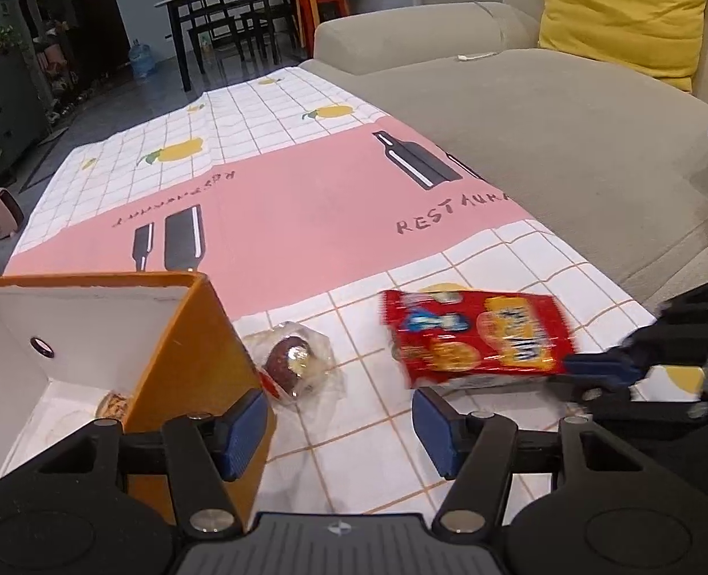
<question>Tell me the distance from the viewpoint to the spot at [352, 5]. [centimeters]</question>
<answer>237.0</answer>
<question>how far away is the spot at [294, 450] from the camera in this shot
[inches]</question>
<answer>9.0</answer>
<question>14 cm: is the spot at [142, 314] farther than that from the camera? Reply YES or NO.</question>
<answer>YES.</answer>
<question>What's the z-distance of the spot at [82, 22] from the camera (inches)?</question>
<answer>149.5</answer>
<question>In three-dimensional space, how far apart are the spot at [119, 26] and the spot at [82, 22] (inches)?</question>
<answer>27.6</answer>
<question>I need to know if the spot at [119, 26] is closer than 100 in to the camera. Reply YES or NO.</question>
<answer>NO.</answer>
